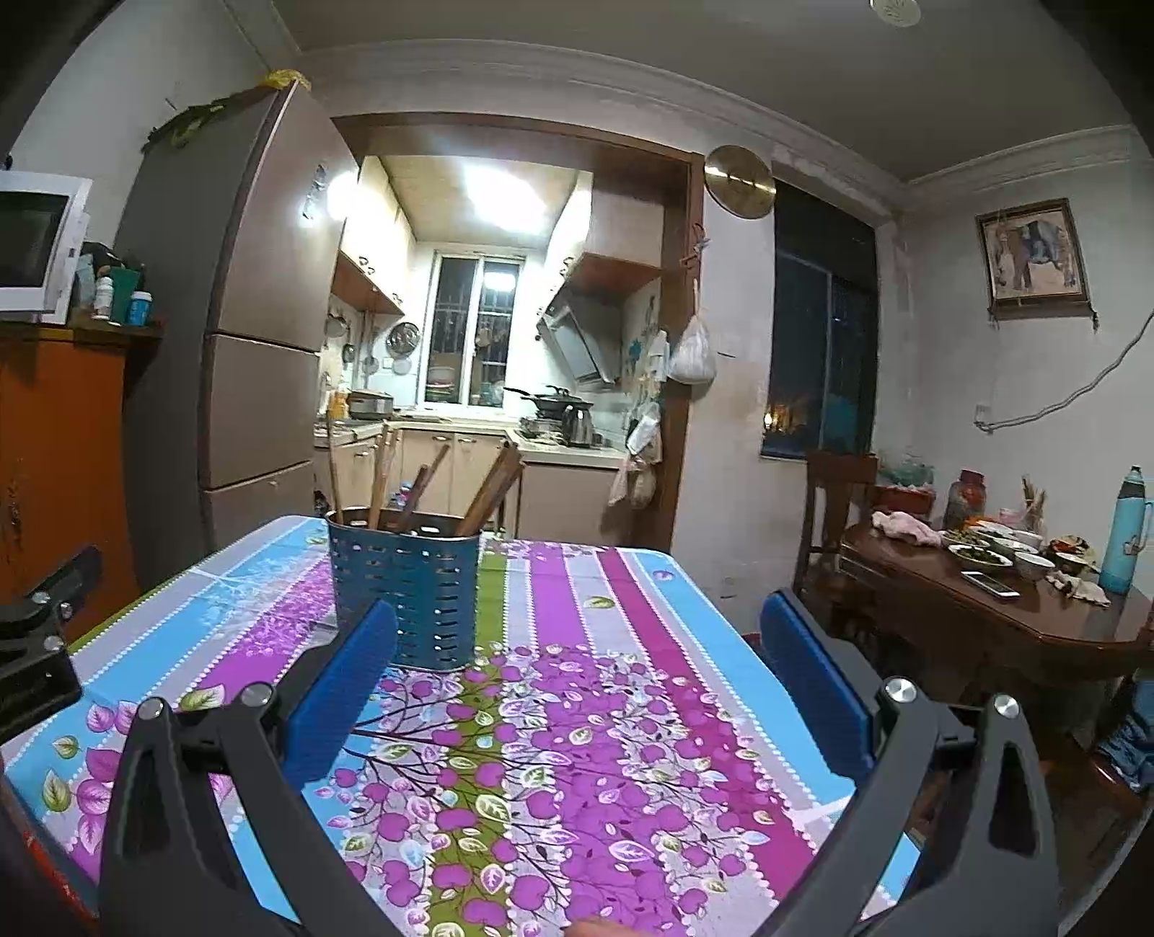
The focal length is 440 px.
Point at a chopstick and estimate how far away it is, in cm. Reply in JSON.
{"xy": [506, 466], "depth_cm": 38.3}
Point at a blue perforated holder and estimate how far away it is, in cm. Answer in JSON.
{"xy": [426, 577], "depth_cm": 36.9}
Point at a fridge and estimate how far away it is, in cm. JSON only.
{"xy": [222, 408], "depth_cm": 74.9}
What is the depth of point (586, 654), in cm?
46.0
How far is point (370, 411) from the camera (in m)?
2.853
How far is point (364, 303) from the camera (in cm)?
276.9
